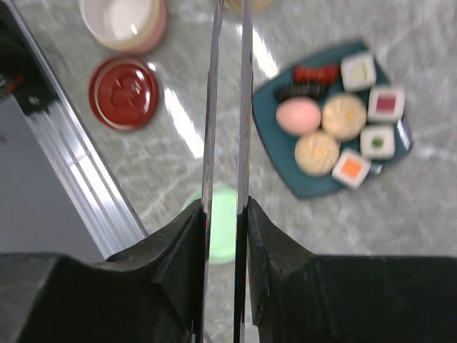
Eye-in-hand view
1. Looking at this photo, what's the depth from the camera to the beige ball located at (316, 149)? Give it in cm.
It's 36.7 centimetres away.
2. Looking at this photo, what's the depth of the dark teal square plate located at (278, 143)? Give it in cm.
It's 40.4 centimetres away.
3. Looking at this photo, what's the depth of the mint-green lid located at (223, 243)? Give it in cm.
It's 43.1 centimetres away.
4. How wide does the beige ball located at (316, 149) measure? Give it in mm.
That'd be about 59 millimetres.
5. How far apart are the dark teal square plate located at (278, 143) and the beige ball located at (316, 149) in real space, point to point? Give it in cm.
5.9 centimetres or so.
